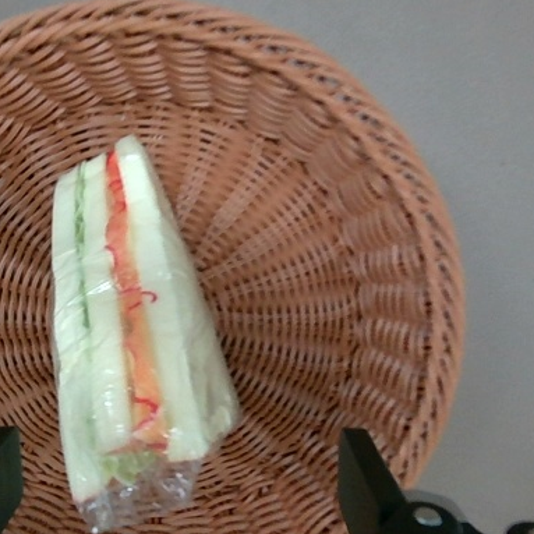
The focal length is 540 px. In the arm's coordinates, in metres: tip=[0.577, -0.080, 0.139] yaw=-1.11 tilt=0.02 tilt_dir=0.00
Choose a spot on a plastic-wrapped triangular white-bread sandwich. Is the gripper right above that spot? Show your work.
Plastic-wrapped triangular white-bread sandwich: pixel (130, 340)
Going straight down, the gripper lands at: (187, 412)
Offset right in the image: about -0.021 m
Offset up in the image: about 0.021 m
Image right, in the arm's axes = (cos(yaw), sin(yaw)) = (cos(-1.11), sin(-1.11)) = (0.445, -0.896)
Image up, in the arm's axes = (-sin(yaw), cos(yaw)) = (0.896, 0.445)
Move = offset right * image right + offset up * image up = -0.021 * (0.445, -0.896) + 0.021 * (0.896, 0.445) = (0.009, 0.028) m
Target = tip + move = (0.577, -0.080) + (0.009, 0.028) = (0.586, -0.052) m
Distance to move = sqrt(0.009^2 + 0.028^2) = 0.029 m
Lined up (within 0.02 m)? 0.029 >= 0.02, so no
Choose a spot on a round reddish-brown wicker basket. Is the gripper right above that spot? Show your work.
Round reddish-brown wicker basket: pixel (360, 201)
Going straight down, the gripper lands at: (187, 412)
Offset right in the image: about 0.080 m
Offset up in the image: about 0.066 m
Image right, in the arm's axes = (cos(yaw), sin(yaw)) = (cos(-1.11), sin(-1.11)) = (0.445, -0.896)
Image up, in the arm's axes = (-sin(yaw), cos(yaw)) = (0.896, 0.445)
Move = offset right * image right + offset up * image up = 0.080 * (0.445, -0.896) + 0.066 * (0.896, 0.445) = (0.095, -0.042) m
Target = tip + move = (0.577, -0.080) + (0.095, -0.042) = (0.672, -0.122) m
Distance to move = sqrt(0.095^2 + (-0.042)^2) = 0.104 m
Lined up (within 0.02 m)? 0.104 >= 0.02, so no
